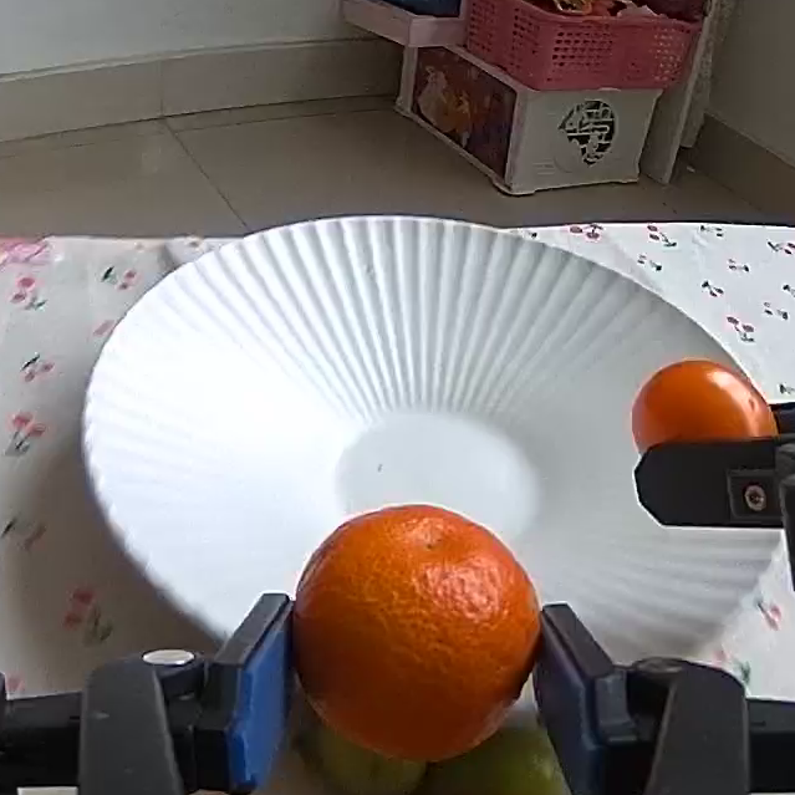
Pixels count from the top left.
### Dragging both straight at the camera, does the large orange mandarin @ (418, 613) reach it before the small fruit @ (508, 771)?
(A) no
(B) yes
B

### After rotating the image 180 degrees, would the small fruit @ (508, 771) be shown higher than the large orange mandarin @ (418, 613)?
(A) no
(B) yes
B

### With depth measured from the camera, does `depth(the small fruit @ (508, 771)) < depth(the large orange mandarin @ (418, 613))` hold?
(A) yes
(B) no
B

